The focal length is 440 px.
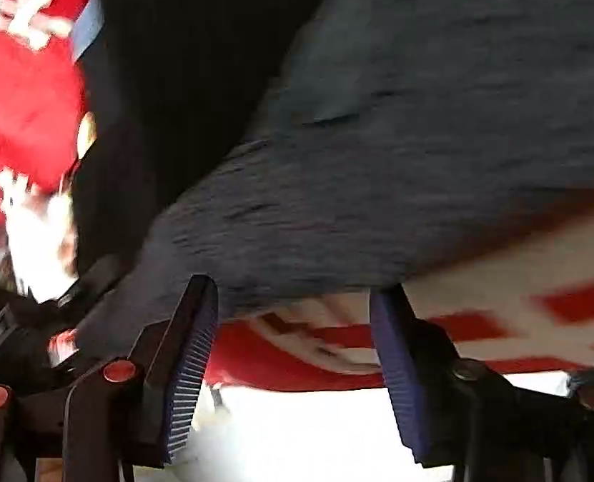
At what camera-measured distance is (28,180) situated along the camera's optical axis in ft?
3.516

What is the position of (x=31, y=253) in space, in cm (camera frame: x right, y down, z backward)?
(-74.9, 6.2, -109.0)

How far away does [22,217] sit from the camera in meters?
1.079

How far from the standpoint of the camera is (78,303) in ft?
0.845

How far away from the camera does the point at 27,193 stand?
110.1 centimetres

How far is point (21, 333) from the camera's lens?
0.755 ft

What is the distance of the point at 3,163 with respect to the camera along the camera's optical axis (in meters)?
1.011

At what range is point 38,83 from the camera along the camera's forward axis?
2.152 ft

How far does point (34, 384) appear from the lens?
0.825ft

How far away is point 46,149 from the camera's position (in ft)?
2.921
